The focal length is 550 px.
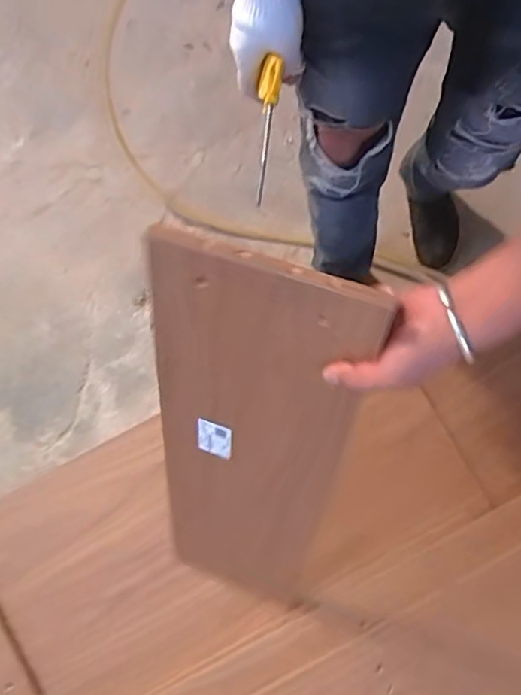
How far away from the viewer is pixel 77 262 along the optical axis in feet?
4.065

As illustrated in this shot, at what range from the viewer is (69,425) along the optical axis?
1150 millimetres

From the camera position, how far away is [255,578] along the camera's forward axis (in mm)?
855

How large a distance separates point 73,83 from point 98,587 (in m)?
1.138

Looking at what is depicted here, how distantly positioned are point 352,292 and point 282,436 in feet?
0.706

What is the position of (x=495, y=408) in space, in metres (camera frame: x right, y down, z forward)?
(0.418, 0.109, 0.982)

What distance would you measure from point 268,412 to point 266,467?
82mm

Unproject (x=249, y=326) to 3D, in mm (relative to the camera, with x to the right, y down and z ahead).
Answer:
(-9, -18, 480)

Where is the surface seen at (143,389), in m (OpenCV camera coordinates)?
(-0.252, 0.091, 1.177)

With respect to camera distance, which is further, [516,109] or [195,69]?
[195,69]

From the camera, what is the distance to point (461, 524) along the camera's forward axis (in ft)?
2.961

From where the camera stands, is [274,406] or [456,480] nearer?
[274,406]

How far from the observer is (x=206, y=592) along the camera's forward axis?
0.919m

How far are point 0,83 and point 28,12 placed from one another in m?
0.193

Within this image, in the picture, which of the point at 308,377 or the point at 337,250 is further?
the point at 337,250

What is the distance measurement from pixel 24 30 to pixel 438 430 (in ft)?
4.381

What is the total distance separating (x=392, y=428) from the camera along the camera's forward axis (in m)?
0.948

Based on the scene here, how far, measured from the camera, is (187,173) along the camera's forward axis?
48.95 inches

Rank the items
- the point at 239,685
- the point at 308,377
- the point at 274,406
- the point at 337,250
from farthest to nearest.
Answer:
the point at 337,250
the point at 239,685
the point at 274,406
the point at 308,377

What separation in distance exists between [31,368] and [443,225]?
92.4 centimetres

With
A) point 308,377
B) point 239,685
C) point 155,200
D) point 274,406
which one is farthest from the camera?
point 155,200

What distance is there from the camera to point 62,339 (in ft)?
3.877

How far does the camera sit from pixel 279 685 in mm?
849
